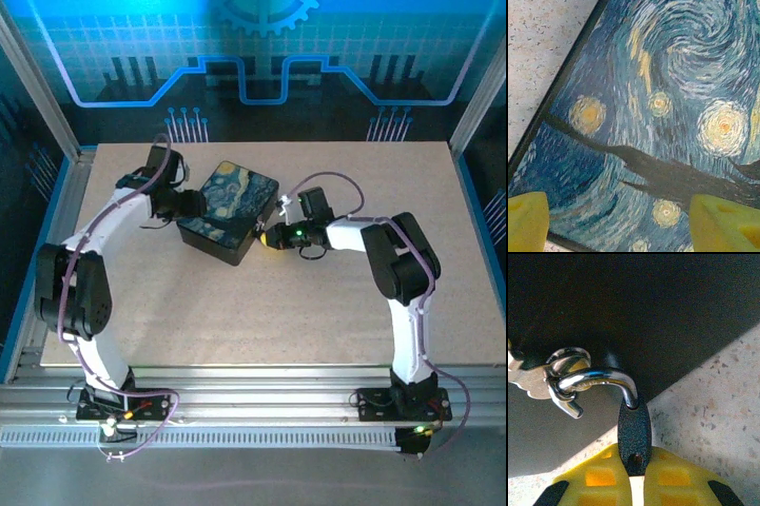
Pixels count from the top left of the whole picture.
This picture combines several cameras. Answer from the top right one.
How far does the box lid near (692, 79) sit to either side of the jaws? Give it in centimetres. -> 3.9 centimetres to the right.
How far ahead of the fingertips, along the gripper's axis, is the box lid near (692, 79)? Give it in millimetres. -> 71 millimetres.
